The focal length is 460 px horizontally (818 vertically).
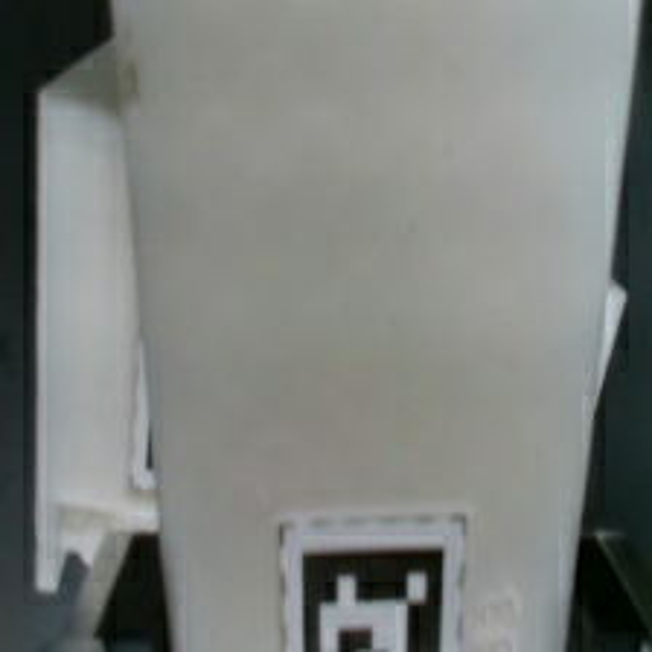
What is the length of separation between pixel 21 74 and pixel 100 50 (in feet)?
0.11

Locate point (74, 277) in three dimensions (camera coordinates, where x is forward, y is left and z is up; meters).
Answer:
(0.216, 0.120, 0.011)

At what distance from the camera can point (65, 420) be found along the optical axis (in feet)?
0.75

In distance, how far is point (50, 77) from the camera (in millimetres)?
196

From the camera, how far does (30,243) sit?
209 mm

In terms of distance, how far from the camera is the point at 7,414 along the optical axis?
0.735ft

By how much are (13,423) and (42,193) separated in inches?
2.73

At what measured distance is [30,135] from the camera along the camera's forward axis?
19.9 centimetres

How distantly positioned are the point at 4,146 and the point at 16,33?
28 mm

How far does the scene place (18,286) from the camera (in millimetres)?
212

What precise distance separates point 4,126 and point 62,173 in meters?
0.02

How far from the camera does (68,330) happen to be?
0.22 m

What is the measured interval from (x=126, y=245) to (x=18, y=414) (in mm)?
73

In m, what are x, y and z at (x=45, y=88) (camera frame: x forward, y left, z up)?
(0.197, 0.122, 0.056)

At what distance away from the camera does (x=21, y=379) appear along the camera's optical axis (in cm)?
22.2

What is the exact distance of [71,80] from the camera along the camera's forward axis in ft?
0.65

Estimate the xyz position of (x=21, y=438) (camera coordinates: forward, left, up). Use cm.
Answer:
(22.8, 15.3, -3.3)
